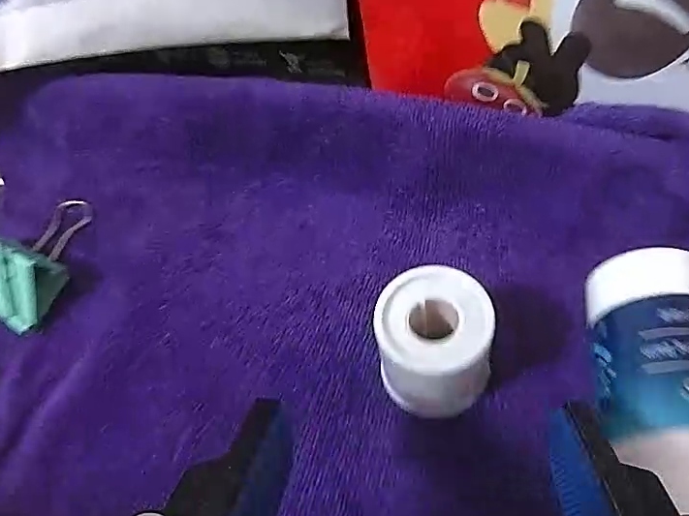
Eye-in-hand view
As a shutter curtain closes across the frame starting from the left, which is hidden last, the green binder clip or the white roll? Format: JSON
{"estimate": "the white roll"}
In a selfie-style mirrored version of this photo, is the green binder clip on the right side? Format: JSON
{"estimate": "yes"}
An arrow in the image starts at the blue-and-white bottle located at <672, 369> and ends at the white roll. Ignoring vertical movement, which way does it point, left or right? Format: JSON
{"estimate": "left"}
For someone facing the lens head-on, which arm, right or left, could reach the purple towel located at <235, 233> without crossing their body? Format: JSON
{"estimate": "right"}
